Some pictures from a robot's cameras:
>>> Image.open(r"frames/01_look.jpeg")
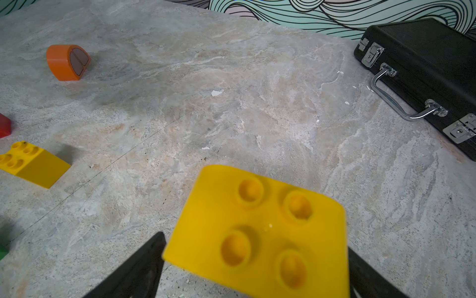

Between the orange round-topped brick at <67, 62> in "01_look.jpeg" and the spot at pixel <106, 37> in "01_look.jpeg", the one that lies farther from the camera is the spot at pixel <106, 37> in "01_look.jpeg".
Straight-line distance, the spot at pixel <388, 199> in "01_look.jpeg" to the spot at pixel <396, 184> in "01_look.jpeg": 3.1 centimeters.
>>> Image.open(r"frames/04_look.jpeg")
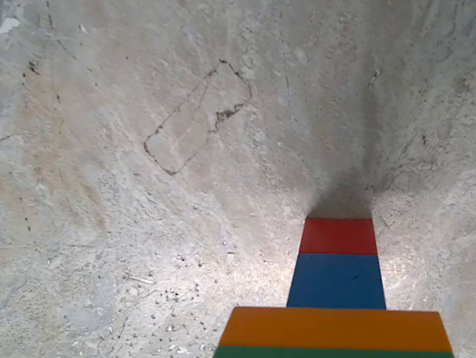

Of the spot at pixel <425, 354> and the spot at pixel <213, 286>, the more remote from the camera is the spot at pixel <213, 286>.
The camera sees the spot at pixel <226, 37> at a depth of 18.9 centimeters.
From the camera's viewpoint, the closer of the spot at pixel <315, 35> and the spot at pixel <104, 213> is the spot at pixel <315, 35>.
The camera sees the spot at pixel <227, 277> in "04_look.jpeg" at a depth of 21.7 centimeters.
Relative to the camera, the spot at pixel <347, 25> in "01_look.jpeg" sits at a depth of 47.1 centimeters.
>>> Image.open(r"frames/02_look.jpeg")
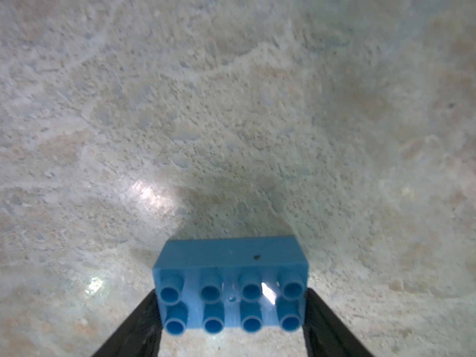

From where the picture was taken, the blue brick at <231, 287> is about 8.1 centimeters away.
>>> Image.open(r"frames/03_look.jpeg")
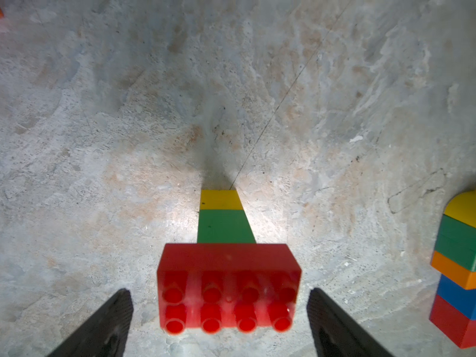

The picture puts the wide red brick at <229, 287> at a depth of 8.6 centimeters.
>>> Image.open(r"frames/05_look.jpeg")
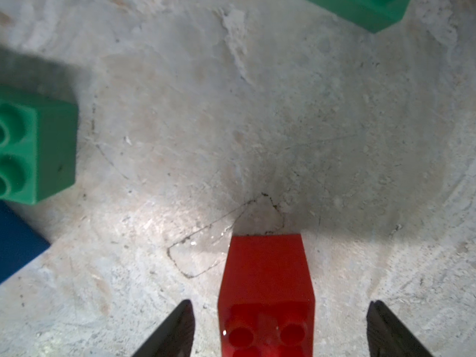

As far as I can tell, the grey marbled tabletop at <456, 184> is 10.0 centimeters from the camera.
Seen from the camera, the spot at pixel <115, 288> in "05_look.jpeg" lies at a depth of 13.2 centimeters.
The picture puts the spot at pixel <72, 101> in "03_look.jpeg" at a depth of 14.2 centimeters.
